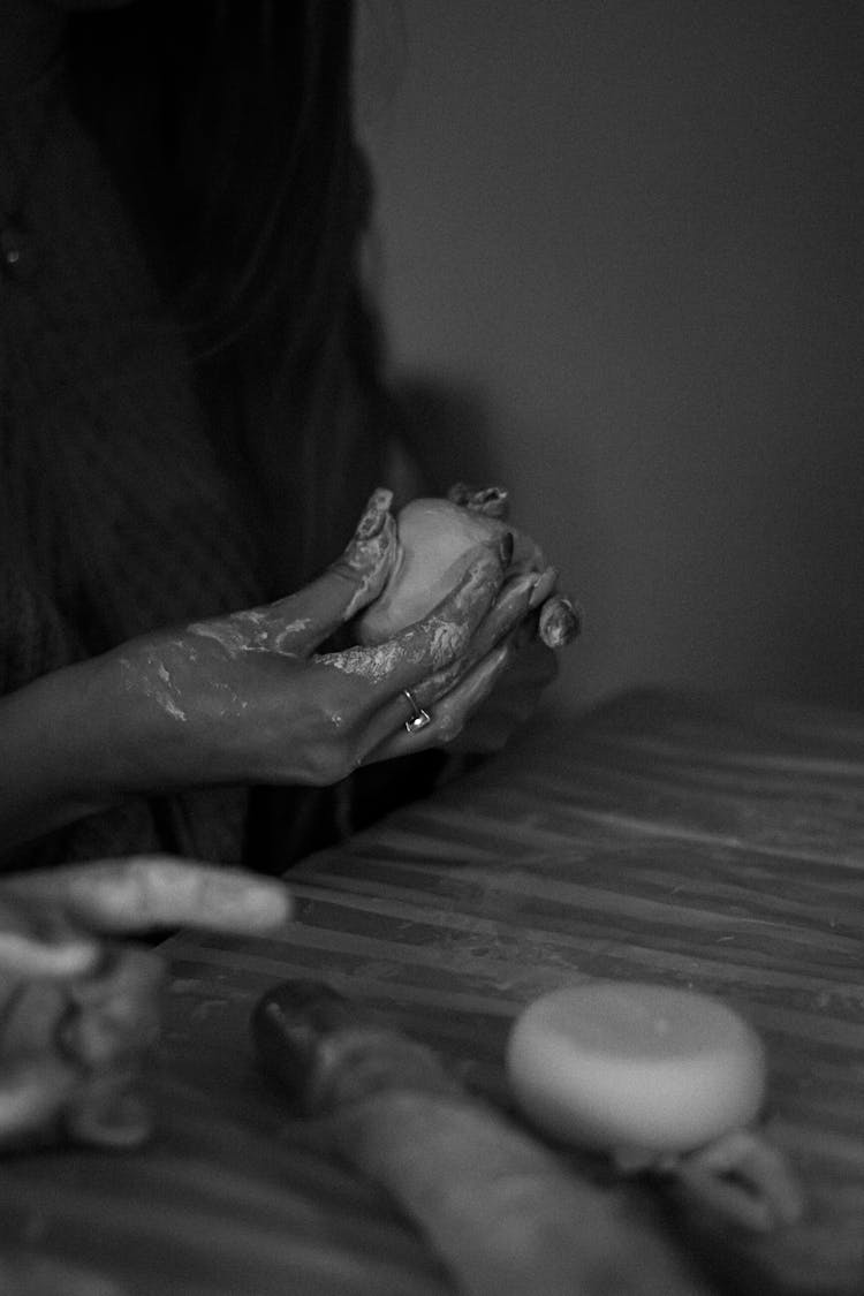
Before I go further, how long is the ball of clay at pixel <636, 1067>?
Around 3.0 in
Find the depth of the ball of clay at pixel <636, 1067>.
Around 25.0 in
